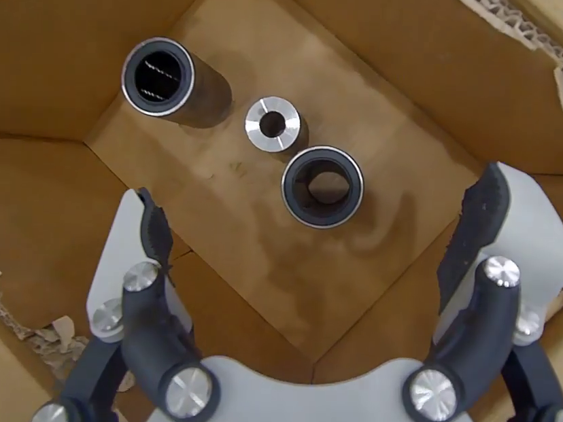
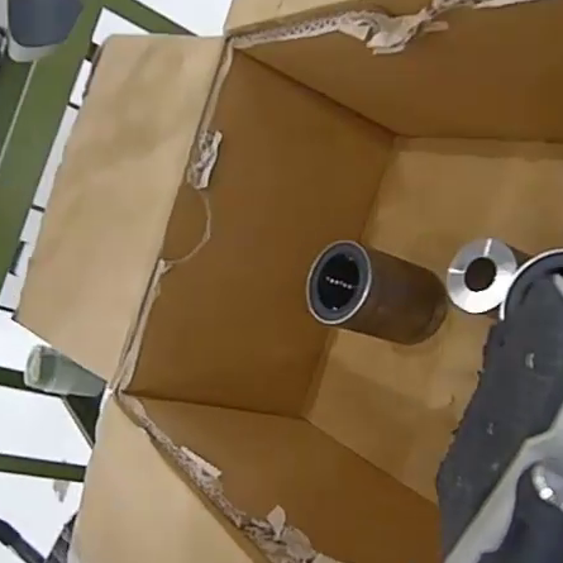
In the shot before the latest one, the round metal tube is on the left.
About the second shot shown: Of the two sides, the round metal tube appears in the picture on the right.
